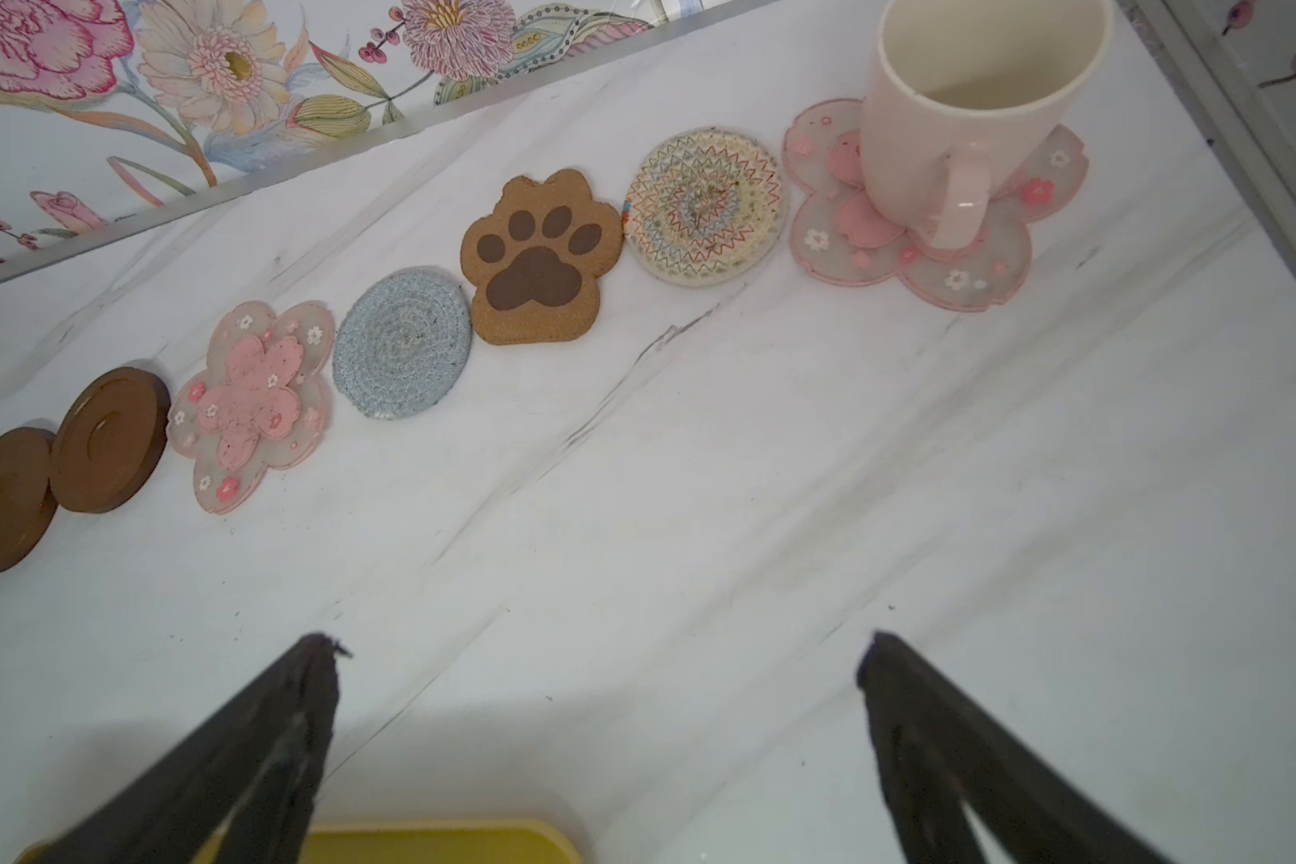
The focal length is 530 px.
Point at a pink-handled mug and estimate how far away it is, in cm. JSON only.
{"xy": [997, 22], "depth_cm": 24.1}
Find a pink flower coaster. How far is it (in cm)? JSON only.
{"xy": [249, 414], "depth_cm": 39.9}
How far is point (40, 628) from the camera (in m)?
0.395
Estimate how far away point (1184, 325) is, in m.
0.253
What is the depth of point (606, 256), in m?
0.349
